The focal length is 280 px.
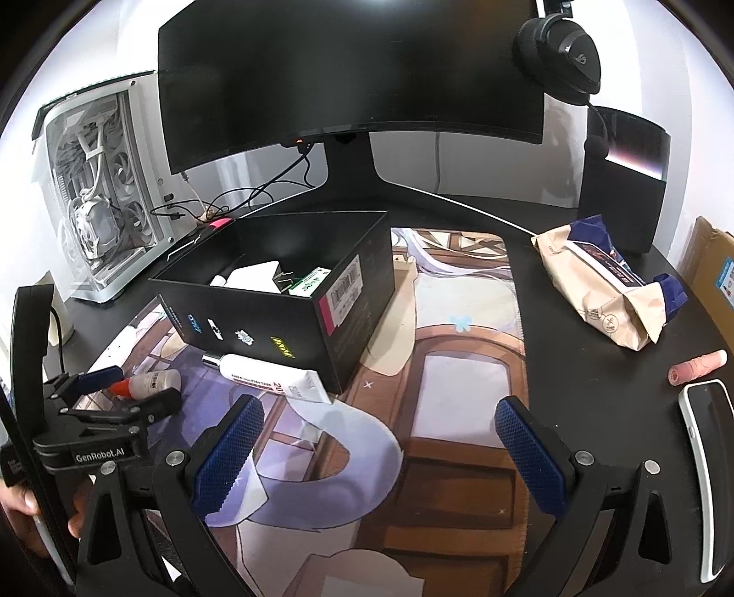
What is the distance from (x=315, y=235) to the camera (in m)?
0.237

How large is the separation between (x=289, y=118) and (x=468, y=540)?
17.48 inches

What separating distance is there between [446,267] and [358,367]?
0.473 feet

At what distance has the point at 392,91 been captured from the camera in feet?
0.802

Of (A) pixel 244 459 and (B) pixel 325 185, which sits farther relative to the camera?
(B) pixel 325 185

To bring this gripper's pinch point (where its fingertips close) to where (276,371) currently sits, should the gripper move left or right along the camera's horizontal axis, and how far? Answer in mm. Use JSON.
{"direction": "left", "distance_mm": 64}

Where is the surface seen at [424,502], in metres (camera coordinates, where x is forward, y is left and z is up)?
(0.113, -0.021, -0.087)

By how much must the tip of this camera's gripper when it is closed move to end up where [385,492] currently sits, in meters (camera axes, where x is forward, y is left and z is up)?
(-0.010, -0.002, -0.048)

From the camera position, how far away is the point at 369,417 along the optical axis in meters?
0.154

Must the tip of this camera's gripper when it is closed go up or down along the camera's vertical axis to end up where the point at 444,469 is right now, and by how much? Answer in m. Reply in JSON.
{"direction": "down", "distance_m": 0.039}

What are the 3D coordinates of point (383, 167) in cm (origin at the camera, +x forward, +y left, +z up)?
(47.4, -0.6, 28.7)

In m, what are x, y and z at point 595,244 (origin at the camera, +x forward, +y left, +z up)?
(0.233, -0.234, 0.082)

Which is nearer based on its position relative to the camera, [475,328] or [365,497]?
[365,497]

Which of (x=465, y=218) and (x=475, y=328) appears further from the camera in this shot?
(x=465, y=218)

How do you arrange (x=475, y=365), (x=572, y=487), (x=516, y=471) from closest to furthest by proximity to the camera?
(x=572, y=487) < (x=516, y=471) < (x=475, y=365)

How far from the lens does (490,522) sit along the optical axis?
99mm

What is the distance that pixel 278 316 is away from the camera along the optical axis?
13.8 centimetres

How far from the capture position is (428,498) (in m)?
0.114

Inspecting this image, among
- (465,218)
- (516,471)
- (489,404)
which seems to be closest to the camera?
(516,471)

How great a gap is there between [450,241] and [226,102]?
0.389 meters

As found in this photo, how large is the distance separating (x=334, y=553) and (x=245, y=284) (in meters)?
0.224

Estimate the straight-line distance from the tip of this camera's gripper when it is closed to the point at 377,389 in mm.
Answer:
41

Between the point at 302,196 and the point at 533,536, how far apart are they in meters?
0.560

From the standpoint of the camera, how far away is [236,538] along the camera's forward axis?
97 millimetres

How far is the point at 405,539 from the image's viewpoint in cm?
9.9

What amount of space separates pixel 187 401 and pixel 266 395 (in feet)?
0.228

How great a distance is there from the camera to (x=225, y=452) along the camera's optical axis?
75mm
